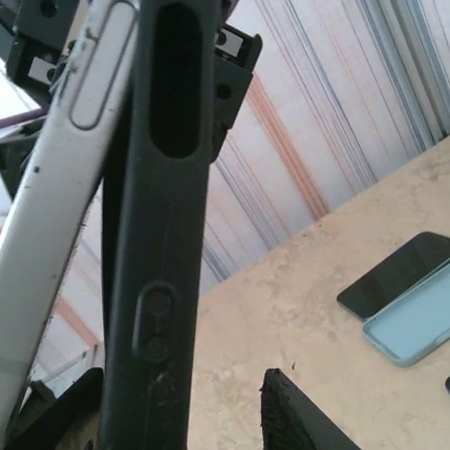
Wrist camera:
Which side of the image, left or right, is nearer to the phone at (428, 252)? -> Right.
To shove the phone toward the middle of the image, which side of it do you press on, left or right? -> Right.
